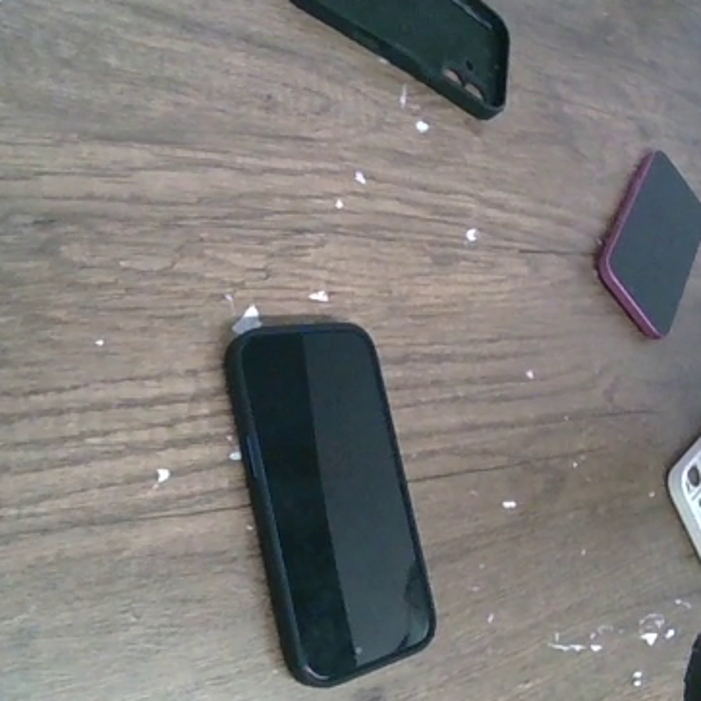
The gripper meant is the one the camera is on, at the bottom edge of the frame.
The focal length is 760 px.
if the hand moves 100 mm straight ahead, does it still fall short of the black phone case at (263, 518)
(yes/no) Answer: Yes.
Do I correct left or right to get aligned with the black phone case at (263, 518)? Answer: Left.
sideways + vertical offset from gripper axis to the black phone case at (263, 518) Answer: Left 30 mm and down 97 mm.
